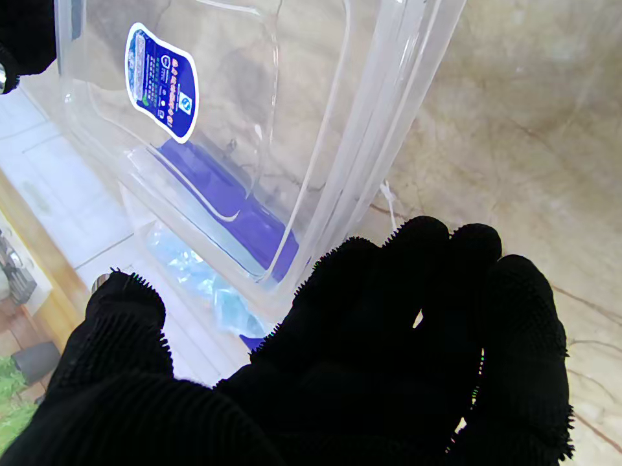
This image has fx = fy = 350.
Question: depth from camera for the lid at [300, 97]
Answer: 0.203 m

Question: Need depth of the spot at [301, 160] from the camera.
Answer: 0.219 m

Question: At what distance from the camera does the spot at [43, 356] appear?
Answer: 0.480 m

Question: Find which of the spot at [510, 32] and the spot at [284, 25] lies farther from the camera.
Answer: The spot at [284, 25]

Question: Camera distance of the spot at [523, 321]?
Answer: 0.093 m

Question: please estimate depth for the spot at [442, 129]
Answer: 0.153 m

